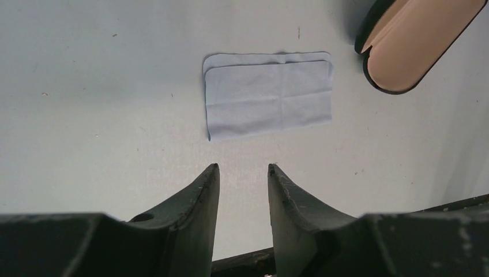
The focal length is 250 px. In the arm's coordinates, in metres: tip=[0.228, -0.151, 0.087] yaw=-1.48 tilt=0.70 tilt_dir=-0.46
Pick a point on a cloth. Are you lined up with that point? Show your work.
Cloth: pixel (270, 97)
Spot straight below the gripper: (207, 135)
Offset right in the image ≈ 0.063 m
Offset up in the image ≈ 0.029 m
Image right, in the arm's axes = (cos(yaw), sin(yaw)) = (cos(-1.48), sin(-1.48)) = (0.091, -0.996)
Image up, in the arm's axes = (-sin(yaw), cos(yaw)) = (0.996, 0.091)
Move = offset right * image right + offset up * image up = 0.063 * (0.091, -0.996) + 0.029 * (0.996, 0.091) = (0.035, -0.060) m
Goal = tip + move = (0.228, -0.151) + (0.035, -0.060) = (0.263, -0.211) m
Length of the move = sqrt(0.035^2 + (-0.060)^2) = 0.069 m
Lined up (within 0.02 m)? 0.069 >= 0.02, so no
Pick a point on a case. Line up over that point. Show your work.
Case: pixel (412, 29)
Spot straight below the gripper: (207, 135)
Offset right in the image ≈ 0.200 m
Offset up in the image ≈ 0.092 m
Image right, in the arm's axes = (cos(yaw), sin(yaw)) = (cos(-1.48), sin(-1.48)) = (0.091, -0.996)
Image up, in the arm's axes = (-sin(yaw), cos(yaw)) = (0.996, 0.091)
Move = offset right * image right + offset up * image up = 0.200 * (0.091, -0.996) + 0.092 * (0.996, 0.091) = (0.110, -0.191) m
Goal = tip + move = (0.228, -0.151) + (0.110, -0.191) = (0.338, -0.342) m
Length of the move = sqrt(0.110^2 + (-0.191)^2) = 0.220 m
Lined up before moving (within 0.02 m)? 0.220 >= 0.02, so no
